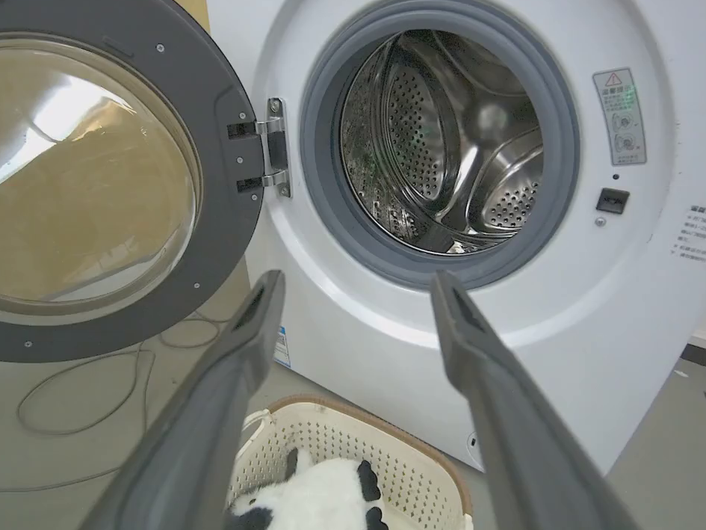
depth of the point at 90,400:
73.1 centimeters
sensor-to-point at 289,127 distance:
50.6 centimeters
direct distance the point at 243,493–the point at 289,127:
50.7 centimeters
the point at 484,176 depth (from camera):
76.4 centimeters
farther of the point at 453,56 and the point at 243,493:
the point at 453,56
distance the point at 453,56 to the point at 90,400:
99.0 centimeters
spatial distance the point at 124,274 to the point at 282,83:
31.3 centimeters
